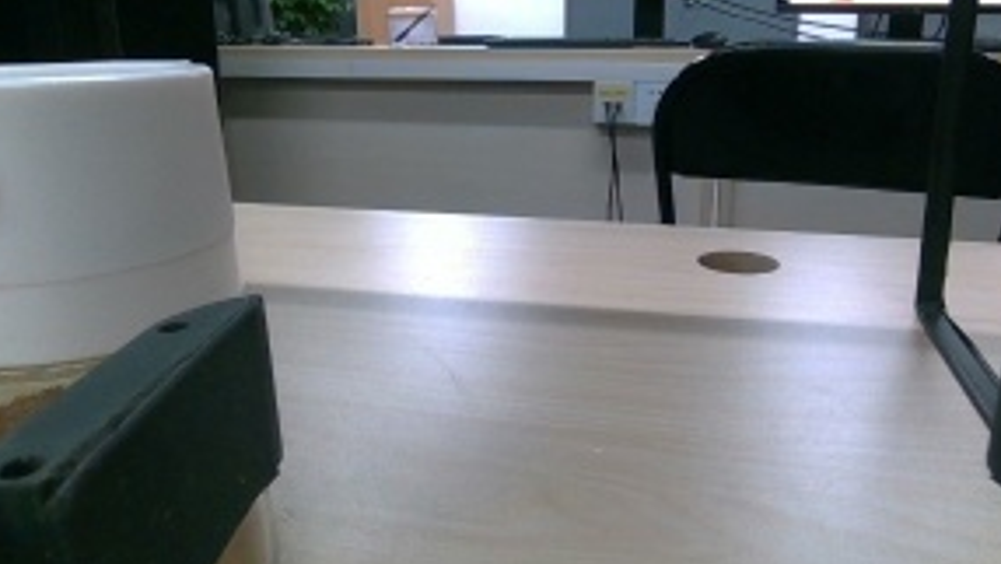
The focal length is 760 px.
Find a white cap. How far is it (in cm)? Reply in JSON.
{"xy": [40, 173], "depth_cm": 12.3}
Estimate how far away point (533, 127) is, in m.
1.591
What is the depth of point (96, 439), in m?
0.060
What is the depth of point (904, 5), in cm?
163.2
